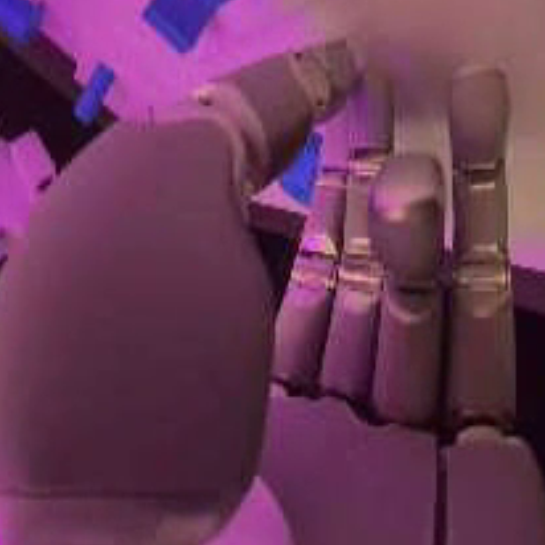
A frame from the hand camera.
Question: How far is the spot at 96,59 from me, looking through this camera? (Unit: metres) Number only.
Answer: 0.244

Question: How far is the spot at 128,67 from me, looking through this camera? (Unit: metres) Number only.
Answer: 0.221

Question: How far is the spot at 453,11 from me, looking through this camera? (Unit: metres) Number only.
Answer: 0.077

